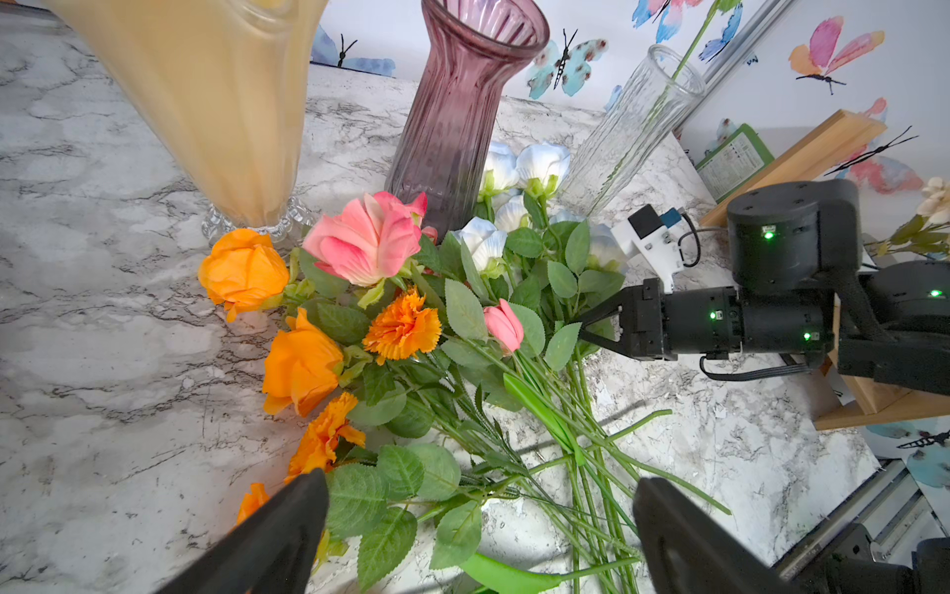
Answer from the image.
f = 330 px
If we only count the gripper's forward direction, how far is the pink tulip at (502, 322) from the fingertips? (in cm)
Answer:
17.1 centimetres
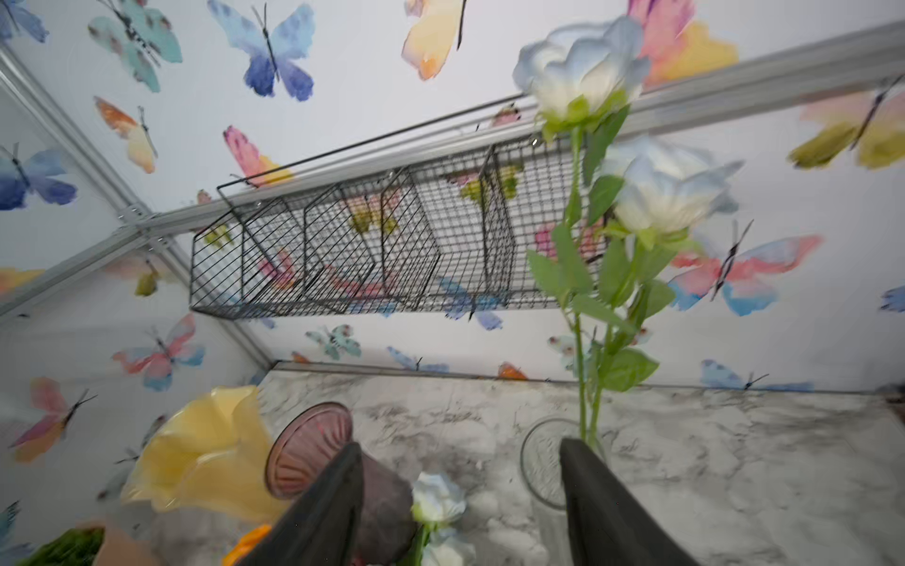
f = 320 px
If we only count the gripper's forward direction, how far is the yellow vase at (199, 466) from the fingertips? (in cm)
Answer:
15.8 centimetres
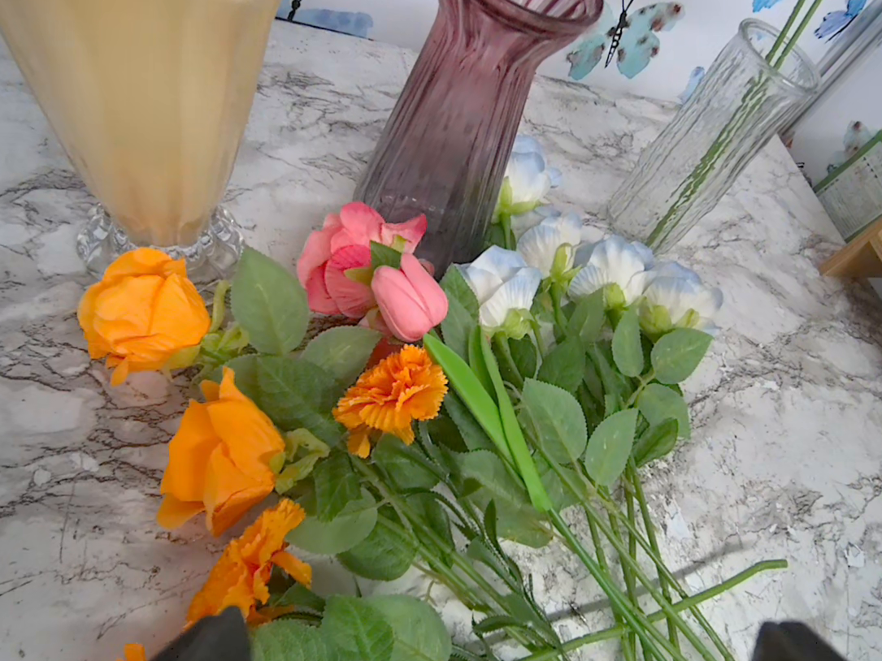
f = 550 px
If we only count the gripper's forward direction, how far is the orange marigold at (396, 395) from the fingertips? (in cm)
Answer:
17.9 centimetres
